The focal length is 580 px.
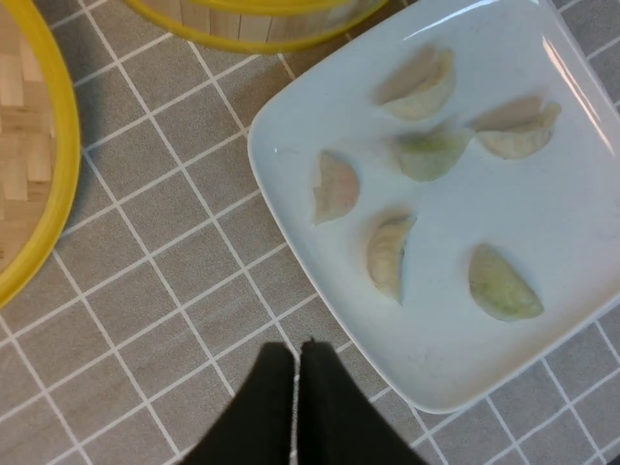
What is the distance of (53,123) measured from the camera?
1.092 feet

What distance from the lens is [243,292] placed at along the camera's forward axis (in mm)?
377

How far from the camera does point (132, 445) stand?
1.175 feet

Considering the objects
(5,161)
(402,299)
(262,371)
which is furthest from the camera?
(402,299)

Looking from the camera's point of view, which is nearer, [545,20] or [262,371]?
[262,371]

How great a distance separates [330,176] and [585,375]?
0.743ft

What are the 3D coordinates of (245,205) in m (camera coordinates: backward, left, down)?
(-0.382, 0.043, -0.018)

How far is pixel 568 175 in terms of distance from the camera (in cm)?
40.7

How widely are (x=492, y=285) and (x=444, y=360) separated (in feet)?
0.189

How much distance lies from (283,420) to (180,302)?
296 millimetres

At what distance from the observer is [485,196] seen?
0.396m

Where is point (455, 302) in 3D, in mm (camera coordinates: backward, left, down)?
(-387, -95, 46)

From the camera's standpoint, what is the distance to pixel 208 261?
375 mm

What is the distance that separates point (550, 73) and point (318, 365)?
14.62 inches

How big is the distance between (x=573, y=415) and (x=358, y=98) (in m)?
0.263

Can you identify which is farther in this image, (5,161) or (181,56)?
(181,56)

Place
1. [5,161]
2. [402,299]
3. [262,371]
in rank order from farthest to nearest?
[402,299] → [5,161] → [262,371]

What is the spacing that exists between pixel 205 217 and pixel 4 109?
0.431 feet

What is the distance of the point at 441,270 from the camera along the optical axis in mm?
386

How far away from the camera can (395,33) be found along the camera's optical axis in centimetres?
38.9

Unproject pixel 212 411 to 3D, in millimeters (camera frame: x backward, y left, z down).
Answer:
(-368, 62, 114)

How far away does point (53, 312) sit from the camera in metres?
0.356

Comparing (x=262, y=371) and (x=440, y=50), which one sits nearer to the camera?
(x=262, y=371)
